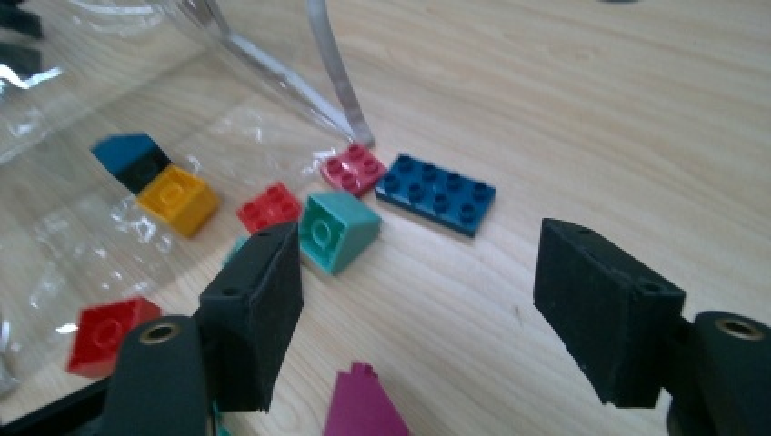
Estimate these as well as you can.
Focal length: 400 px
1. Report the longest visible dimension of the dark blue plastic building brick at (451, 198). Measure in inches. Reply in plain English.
around 2.3 inches
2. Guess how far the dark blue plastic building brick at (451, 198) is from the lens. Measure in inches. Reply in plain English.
8.7 inches from the camera.
